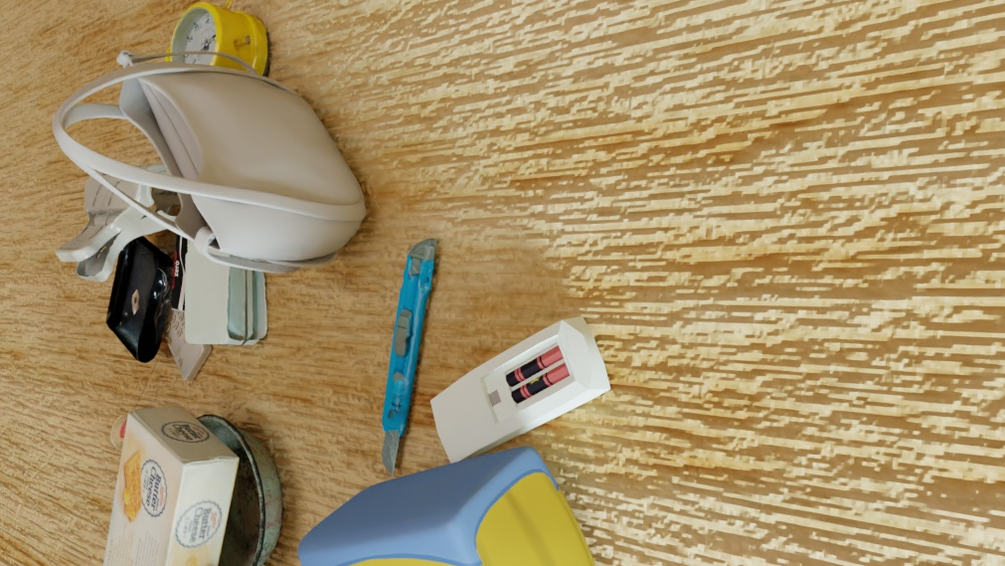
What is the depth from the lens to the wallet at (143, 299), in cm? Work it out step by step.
Edge pixels: (152, 243), (131, 355)
Real size across the line of sight ≈ 11.5 cm
Size in pixels = √((152 − 131)² + (355 − 243)²) = 114 px
Focal length ≈ 910 px
Depth = focal length × real size / size in pixels = 910 × 11.5 / 114 = 91.8 cm
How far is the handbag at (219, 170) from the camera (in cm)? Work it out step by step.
Edge pixels: (98, 77), (351, 239)
Real size across the line of sight ≈ 22.2 cm
Size in pixels = √((351 − 98)² + (239 − 77)²) = 300 px
Depth = focal length × real size / size in pixels = 910 × 22.2 / 300 = 67.3 cm
